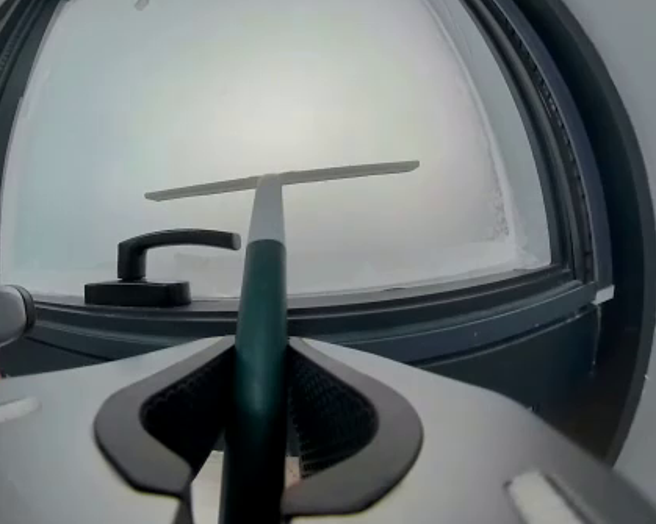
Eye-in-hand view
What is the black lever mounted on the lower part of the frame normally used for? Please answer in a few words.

Opening and closing the window

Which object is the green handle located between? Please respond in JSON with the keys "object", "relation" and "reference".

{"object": "green handle", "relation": "between", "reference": "gripper fingers"}

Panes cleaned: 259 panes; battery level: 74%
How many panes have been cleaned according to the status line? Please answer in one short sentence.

A total of 259 panes have been cleaned.

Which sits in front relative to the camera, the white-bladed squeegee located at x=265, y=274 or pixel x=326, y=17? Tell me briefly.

The white-bladed squeegee located at x=265, y=274.

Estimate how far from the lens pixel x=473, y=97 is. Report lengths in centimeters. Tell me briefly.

22.2 cm or so.

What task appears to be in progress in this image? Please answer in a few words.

Cleaning a window

